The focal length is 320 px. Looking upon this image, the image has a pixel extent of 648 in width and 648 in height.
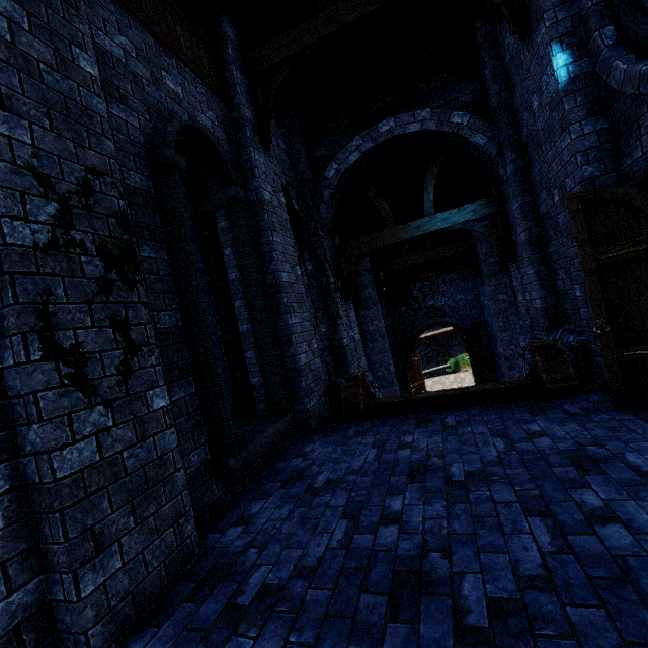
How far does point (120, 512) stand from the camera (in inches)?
90.3

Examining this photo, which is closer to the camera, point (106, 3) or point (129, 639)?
point (129, 639)

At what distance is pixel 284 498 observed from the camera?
3.53 m

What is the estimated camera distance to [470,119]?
7270mm

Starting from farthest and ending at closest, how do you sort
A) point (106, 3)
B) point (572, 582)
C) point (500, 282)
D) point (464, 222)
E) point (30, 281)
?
point (500, 282) > point (464, 222) > point (106, 3) > point (30, 281) > point (572, 582)

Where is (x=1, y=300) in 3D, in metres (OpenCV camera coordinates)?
(-2.01, -0.15, 2.02)

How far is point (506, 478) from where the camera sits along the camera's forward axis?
2994 millimetres

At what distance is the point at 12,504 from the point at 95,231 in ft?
6.34

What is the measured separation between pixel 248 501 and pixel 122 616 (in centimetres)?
156

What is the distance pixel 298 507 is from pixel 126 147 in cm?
413

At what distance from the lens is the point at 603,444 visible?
10.5ft

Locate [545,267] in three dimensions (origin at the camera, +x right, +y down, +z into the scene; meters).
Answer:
(4.66, -1.18, 6.83)

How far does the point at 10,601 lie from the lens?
6.21 ft

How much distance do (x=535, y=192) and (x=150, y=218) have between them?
709 cm

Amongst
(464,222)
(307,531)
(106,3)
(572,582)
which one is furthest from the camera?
(464,222)

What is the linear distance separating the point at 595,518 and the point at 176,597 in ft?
10.1

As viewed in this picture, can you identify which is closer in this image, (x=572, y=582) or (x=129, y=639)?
(x=572, y=582)

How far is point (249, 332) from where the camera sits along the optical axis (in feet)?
15.8

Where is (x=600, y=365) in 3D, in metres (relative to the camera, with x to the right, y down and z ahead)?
(4.08, 0.60, 4.77)

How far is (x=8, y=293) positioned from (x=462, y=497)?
146 inches

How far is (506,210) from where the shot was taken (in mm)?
7805

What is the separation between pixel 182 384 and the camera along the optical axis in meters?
3.44
